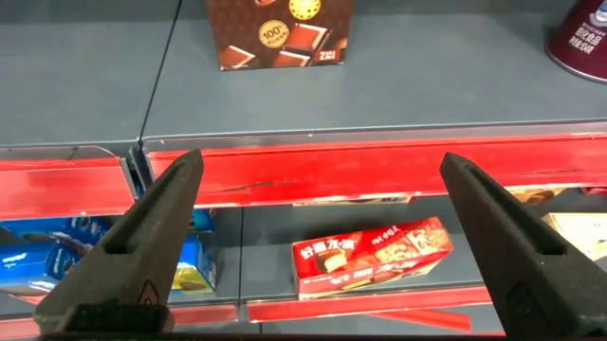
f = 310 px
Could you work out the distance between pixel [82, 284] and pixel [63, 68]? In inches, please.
Estimated: 9.1 in.
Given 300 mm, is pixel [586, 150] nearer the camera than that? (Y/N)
Y.
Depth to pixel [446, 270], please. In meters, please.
0.566 m.
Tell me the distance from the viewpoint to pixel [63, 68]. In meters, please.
It's about 0.227 m away.
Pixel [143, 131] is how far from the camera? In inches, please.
Around 7.7 in.
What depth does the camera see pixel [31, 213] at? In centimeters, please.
Depth: 20.2 cm.
